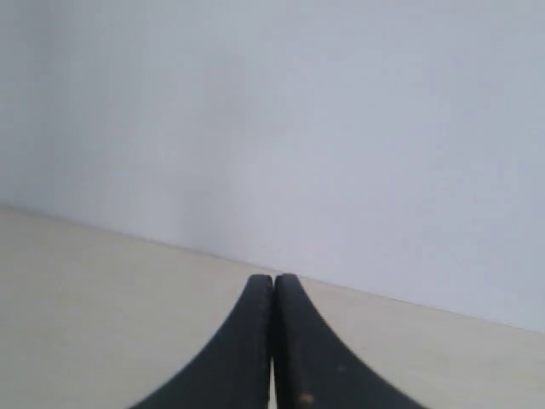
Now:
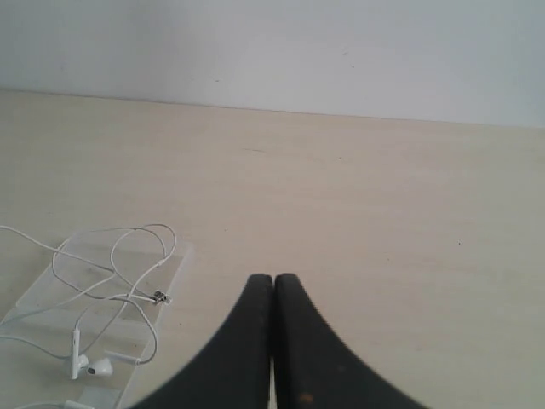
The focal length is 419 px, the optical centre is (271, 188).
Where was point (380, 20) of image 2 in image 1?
[411, 223]
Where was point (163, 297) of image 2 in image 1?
out of view
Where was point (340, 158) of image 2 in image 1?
[364, 346]
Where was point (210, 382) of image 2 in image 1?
on the gripper
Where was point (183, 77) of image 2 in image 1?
[236, 238]
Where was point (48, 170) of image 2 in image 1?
[113, 325]
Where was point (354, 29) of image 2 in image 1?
[388, 226]
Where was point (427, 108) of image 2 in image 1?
[451, 299]
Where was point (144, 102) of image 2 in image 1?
[199, 253]
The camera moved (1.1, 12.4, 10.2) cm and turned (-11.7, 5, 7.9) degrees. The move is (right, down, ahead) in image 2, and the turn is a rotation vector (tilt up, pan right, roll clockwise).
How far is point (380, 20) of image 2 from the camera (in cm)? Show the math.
Match in image 1: (411, 223)
Lens distortion: small
Corrected for the turn = (411, 223) rotated by (11.7, -5, -7.9) degrees = (370, 121)
Parallax in y = 121 − 20 = 101 px
Pixels from centre = 121 − 188 = -67 px
Depth = (focal length × move down − pixels from centre × move ahead) / parallax = (419 × 12.4 − (-67) × 10.2) / 101 = (5195.6 − (-683.4)) / 101 = 5879 / 101 = 58.2 cm
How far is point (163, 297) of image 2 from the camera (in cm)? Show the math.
Match in image 1: out of view, so can't triangulate
Depth by eye ≈ 34.8 cm
